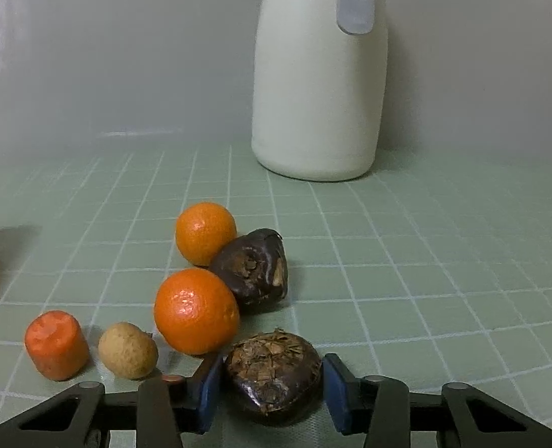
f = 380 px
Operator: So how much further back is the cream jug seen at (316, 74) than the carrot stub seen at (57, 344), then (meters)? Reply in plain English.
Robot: 0.162 metres, approximately.
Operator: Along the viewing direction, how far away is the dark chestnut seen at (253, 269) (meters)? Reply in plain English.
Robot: It's 0.194 metres away.
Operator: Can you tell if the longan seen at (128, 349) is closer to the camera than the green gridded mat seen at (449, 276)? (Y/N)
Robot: Y
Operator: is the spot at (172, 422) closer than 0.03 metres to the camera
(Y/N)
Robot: N
